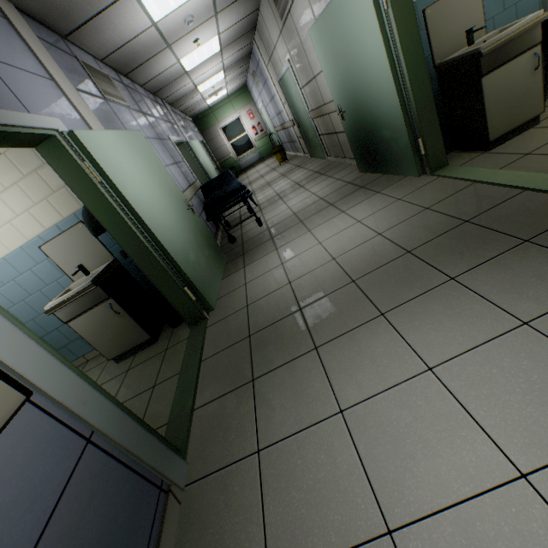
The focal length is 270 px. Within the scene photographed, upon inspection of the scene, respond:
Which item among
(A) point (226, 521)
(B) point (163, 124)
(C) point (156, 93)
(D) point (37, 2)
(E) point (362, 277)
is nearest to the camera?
(A) point (226, 521)

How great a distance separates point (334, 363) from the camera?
1.71m

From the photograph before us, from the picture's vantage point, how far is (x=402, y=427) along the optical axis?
1.24 meters

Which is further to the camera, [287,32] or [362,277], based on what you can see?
[287,32]

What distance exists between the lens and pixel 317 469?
50.0 inches

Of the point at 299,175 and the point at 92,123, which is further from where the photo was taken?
the point at 299,175

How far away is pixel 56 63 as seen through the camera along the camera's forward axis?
2.79 metres

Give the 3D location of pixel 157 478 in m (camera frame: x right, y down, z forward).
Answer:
(-0.61, 1.07, 1.43)

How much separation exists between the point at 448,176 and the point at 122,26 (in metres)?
4.58

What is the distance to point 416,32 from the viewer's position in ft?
8.37

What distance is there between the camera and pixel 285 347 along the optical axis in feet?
6.70

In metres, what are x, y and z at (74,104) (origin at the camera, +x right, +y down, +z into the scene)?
(-1.92, -1.64, 2.64)

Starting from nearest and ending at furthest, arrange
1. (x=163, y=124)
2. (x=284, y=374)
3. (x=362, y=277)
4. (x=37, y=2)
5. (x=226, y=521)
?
1. (x=226, y=521)
2. (x=284, y=374)
3. (x=362, y=277)
4. (x=37, y=2)
5. (x=163, y=124)

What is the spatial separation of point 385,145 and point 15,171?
4117 mm

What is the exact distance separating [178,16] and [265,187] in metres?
4.17

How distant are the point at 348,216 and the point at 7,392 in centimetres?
327

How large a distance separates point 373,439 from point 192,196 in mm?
4785

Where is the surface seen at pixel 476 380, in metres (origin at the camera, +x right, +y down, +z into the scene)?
(0.92, 0.48, 1.24)

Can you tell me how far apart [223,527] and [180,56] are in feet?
24.1

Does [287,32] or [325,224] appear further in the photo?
[287,32]

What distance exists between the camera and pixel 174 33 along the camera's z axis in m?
4.66

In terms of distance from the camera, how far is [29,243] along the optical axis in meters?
3.06

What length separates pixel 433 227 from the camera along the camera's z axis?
2338mm
